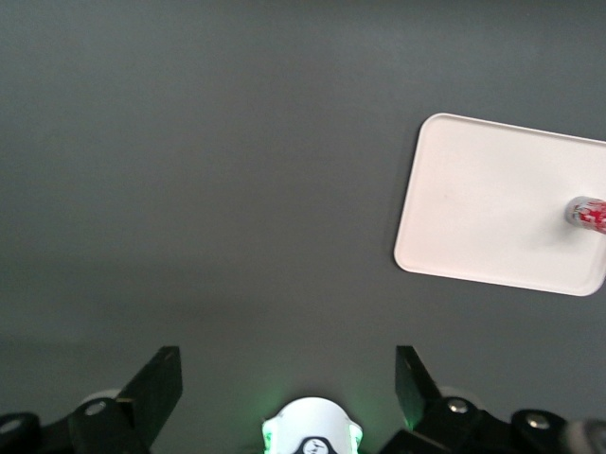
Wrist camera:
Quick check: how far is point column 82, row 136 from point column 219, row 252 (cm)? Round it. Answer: 28 centimeters
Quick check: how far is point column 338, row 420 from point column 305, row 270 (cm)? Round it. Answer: 30 centimeters
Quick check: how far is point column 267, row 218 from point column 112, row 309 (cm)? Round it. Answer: 32 centimeters
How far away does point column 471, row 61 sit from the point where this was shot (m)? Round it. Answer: 0.56 meters
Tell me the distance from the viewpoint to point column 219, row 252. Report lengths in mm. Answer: 612 millimeters
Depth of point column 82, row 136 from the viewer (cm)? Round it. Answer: 56 centimeters
